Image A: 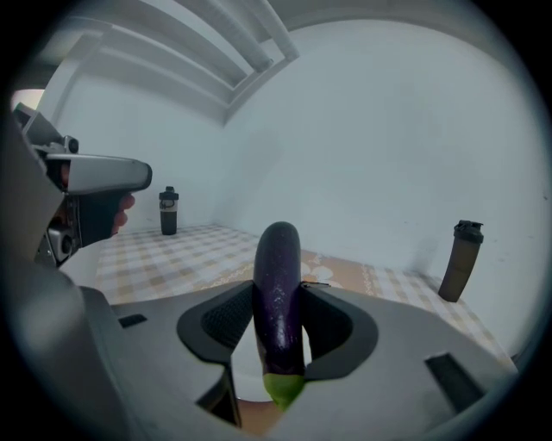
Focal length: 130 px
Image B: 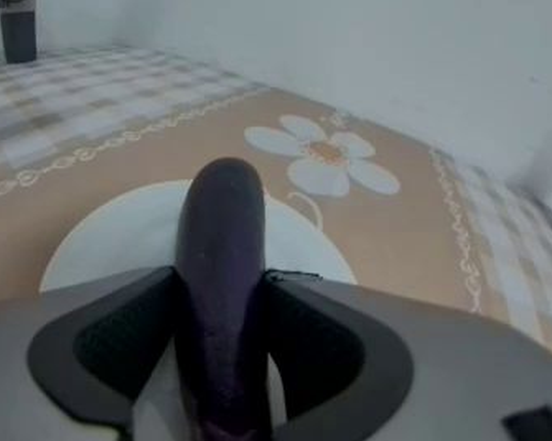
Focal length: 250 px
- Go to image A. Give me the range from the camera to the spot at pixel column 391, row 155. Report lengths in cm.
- The camera is 36.3 cm from the spot at pixel column 391, row 155.
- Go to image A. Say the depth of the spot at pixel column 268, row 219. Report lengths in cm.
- That's 62.9 cm.
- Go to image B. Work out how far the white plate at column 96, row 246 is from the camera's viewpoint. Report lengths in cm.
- Somewhere near 11.8 cm.
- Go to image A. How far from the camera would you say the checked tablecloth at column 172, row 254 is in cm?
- Close to 34.6 cm.
